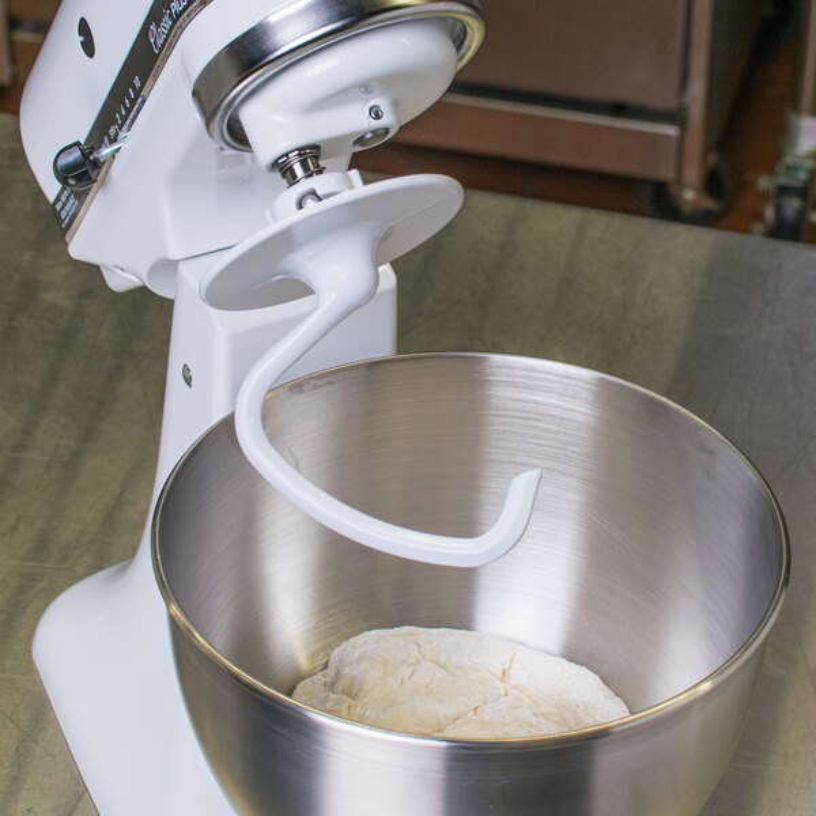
the white dough hook seen at (343, 290) width, estimated (millimetres)	102
distant one of the raw dough seen at (456, 687), the cart caster wheel seen at (691, 199)	cart caster wheel
est. length of the cart caster wheel seen at (691, 199) (millimetres)	106
the bowl rim seen at (493, 743) longest dimension (millimetres)	215
